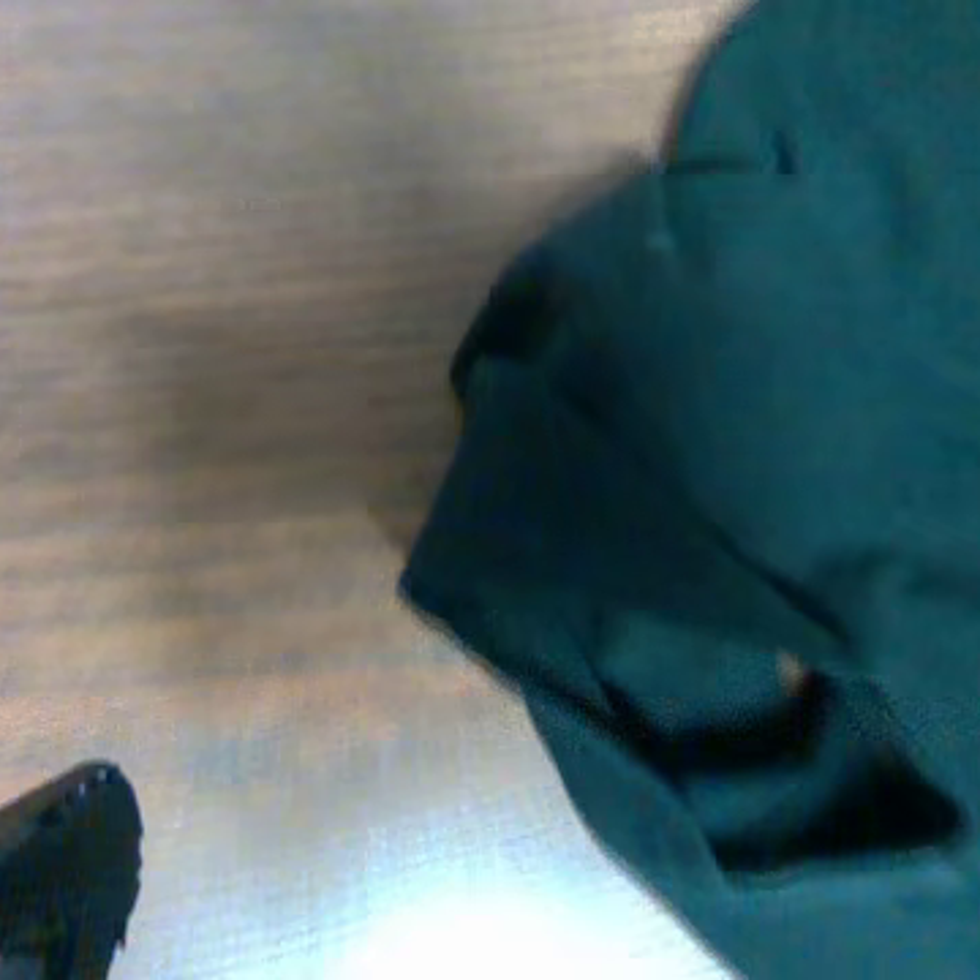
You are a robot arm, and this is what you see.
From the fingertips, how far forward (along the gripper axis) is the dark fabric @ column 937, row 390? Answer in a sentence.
In the pointing direction, the distance still to close between the jaws and the dark fabric is 143 millimeters.
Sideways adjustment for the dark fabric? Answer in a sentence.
The left/right displacement of the dark fabric relative to the tool tip is 100 millimeters right.
